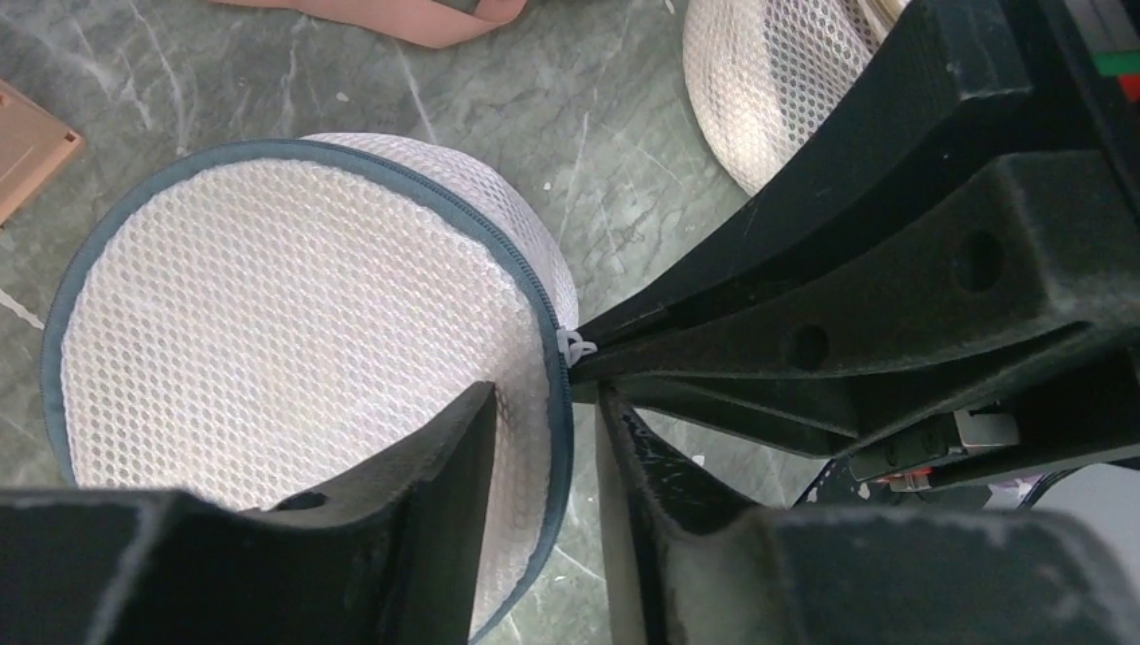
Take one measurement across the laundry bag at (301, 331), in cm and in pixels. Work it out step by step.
Physical size ≈ 13.4 cm
Opposite edges: (81, 248), (570, 432)
Size in the image = √((570 − 81)² + (432 − 248)²) = 522 px
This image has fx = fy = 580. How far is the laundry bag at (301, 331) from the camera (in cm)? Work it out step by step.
Depth = focal length × physical size ÷ size in the image = 580 × 13.4 ÷ 522 = 14.9 cm
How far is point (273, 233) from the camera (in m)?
0.152
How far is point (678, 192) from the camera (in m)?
0.333
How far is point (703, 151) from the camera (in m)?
0.337
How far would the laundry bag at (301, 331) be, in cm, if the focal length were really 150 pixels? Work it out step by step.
Depth = focal length × physical size ÷ size in the image = 150 × 13.4 ÷ 522 = 3.9 cm
